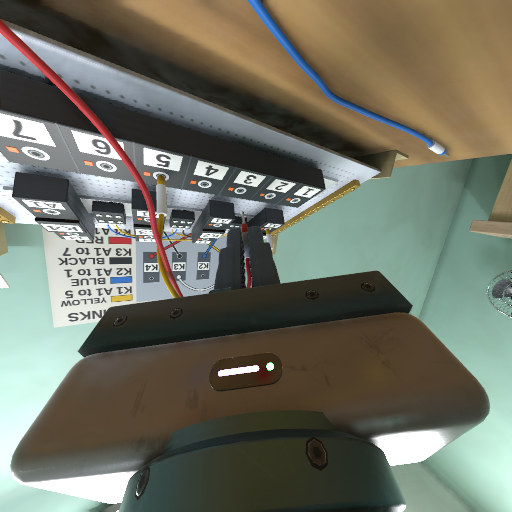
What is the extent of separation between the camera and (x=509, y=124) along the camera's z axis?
0.139m

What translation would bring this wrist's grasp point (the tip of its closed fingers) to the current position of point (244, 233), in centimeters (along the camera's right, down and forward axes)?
(-0.1, -0.4, 0.1)

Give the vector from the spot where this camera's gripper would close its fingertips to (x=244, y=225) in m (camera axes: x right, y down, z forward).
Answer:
(-0.001, -0.011, 0.003)

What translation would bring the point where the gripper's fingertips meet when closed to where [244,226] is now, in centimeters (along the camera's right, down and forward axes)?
(-0.1, -1.0, 0.3)

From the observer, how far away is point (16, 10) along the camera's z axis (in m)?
0.097

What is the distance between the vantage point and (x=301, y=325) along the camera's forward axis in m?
0.063

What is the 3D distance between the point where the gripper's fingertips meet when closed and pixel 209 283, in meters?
0.458

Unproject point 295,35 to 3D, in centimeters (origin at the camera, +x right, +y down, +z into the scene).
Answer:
(1.9, -10.4, 9.2)

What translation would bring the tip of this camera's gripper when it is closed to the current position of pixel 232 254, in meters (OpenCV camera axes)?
(-0.006, 0.014, -0.040)

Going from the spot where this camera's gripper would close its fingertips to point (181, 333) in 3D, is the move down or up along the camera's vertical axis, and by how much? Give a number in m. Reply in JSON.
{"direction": "down", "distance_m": 0.041}

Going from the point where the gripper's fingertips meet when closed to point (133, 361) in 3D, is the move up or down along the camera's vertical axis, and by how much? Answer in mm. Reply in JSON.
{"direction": "down", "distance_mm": 46}

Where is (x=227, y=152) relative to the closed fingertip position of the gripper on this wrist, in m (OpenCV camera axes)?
(-0.012, -0.060, -0.021)

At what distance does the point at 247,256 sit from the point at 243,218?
0.034 m

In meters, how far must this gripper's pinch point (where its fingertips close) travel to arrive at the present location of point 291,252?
0.575

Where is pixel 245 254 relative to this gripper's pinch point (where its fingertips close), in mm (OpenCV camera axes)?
(0, 14, -1)

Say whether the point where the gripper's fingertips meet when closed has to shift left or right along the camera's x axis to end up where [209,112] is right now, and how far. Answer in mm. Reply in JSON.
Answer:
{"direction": "left", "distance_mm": 21}

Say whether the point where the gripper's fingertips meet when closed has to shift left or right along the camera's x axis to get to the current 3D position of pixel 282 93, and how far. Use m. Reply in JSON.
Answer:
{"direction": "right", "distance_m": 0.027}

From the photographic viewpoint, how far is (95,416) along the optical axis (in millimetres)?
46
